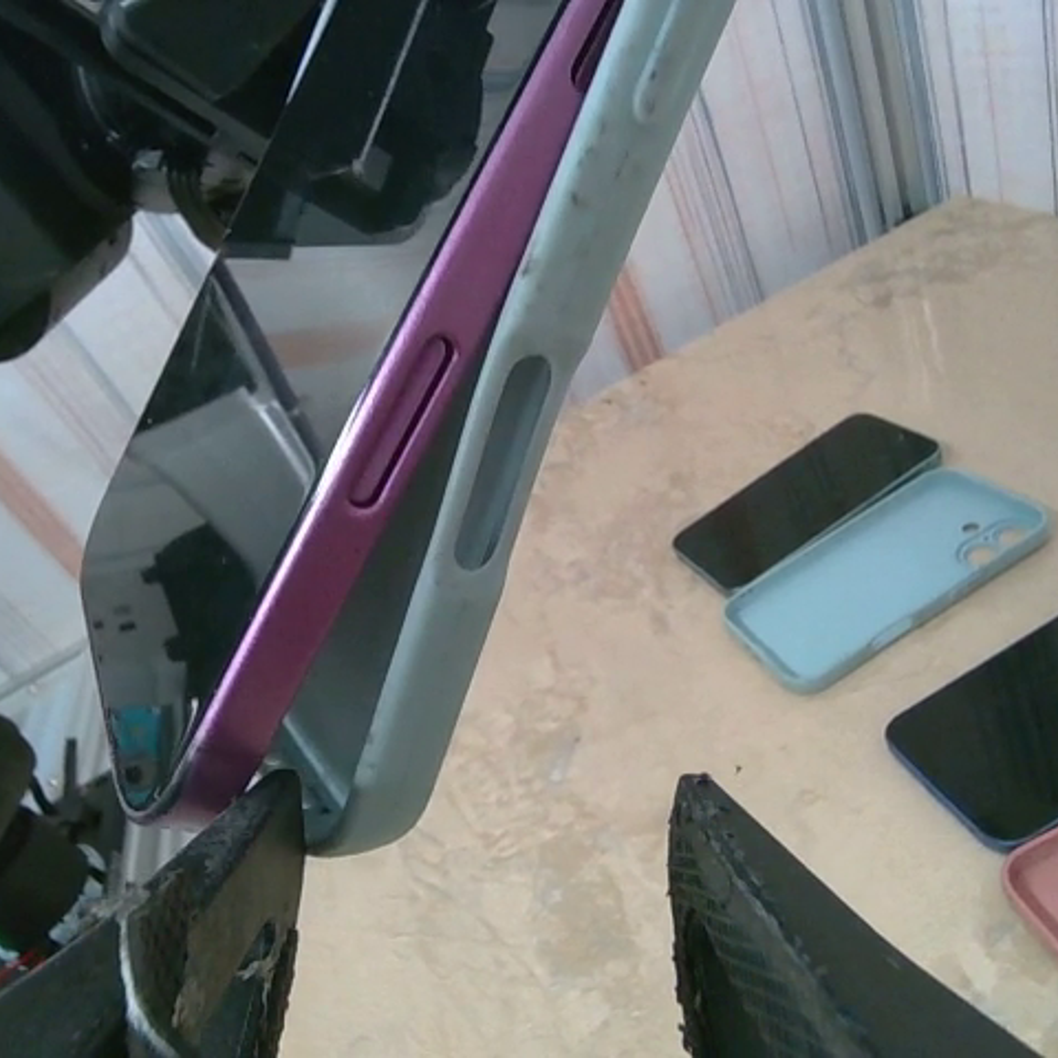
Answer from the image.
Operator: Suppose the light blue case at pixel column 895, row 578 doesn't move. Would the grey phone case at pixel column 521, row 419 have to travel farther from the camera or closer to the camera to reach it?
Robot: Farther
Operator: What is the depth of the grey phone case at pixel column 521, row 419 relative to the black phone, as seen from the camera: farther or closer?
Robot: Closer
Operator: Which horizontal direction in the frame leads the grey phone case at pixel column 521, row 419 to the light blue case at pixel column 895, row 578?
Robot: Right
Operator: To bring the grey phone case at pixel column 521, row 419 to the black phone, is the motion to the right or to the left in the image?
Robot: Right
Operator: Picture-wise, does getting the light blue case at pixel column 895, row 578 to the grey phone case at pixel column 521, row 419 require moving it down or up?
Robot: Up
